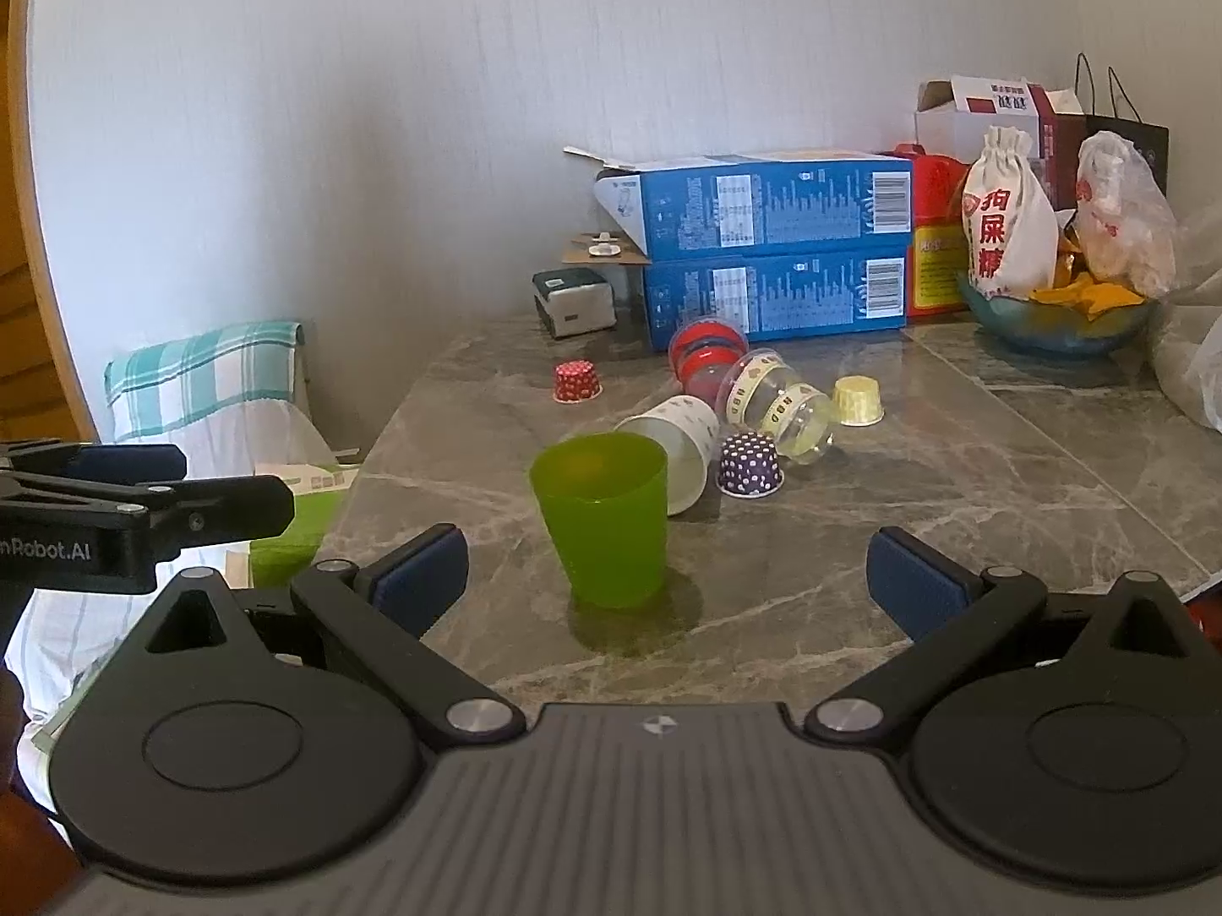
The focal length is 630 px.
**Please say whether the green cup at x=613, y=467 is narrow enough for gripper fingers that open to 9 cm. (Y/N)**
Y

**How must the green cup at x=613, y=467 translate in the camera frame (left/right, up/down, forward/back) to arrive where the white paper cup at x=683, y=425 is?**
Right: 4.0 cm / up: 2.1 cm / forward: 5.2 cm

